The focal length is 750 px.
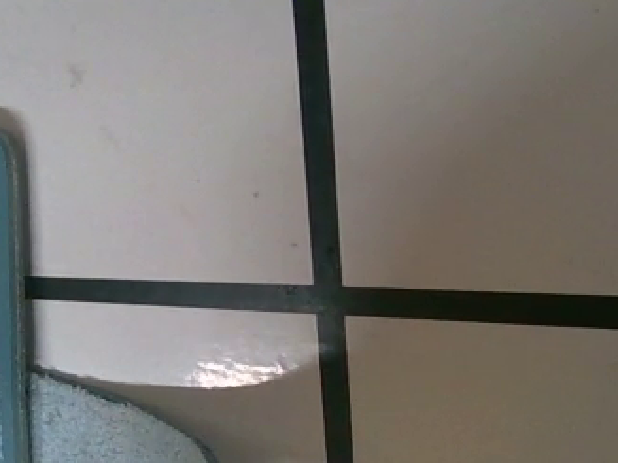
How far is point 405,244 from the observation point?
0.095m

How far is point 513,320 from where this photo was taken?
9.3 cm

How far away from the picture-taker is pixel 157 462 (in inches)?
4.55

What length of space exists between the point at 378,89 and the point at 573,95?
2.1 cm

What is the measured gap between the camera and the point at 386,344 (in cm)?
9.9

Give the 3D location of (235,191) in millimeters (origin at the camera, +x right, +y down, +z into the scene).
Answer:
(-10, -5, 101)

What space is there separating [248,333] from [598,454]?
0.152 feet

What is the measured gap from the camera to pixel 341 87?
0.093 metres

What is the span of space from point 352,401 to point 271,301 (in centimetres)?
1.8

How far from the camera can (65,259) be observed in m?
0.113

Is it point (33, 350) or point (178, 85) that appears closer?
point (178, 85)

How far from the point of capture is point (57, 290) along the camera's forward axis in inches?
4.54

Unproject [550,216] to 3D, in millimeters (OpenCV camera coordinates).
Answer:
(27, -1, 89)

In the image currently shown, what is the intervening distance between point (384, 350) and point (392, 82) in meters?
0.034

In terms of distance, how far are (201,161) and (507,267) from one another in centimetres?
4.1

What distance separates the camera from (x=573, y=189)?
8.7cm

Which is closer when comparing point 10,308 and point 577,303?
point 577,303

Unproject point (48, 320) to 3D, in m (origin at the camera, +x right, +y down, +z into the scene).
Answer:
(-0.043, 0.014, 0.118)

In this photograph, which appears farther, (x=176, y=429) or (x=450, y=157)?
(x=176, y=429)

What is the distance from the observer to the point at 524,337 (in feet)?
0.304

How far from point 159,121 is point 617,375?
0.065m
